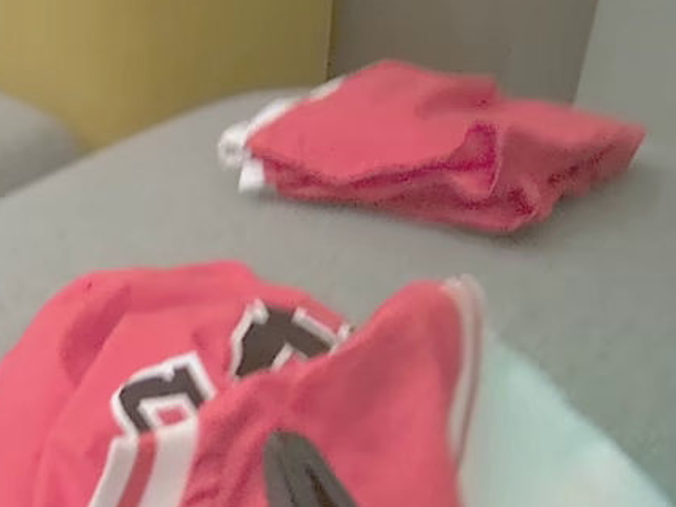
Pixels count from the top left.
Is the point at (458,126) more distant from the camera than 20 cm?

yes

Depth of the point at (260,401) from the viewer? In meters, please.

0.13 m

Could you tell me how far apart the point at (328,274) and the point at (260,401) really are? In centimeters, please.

23 cm

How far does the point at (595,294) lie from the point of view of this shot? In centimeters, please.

37 cm

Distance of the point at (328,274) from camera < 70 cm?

yes

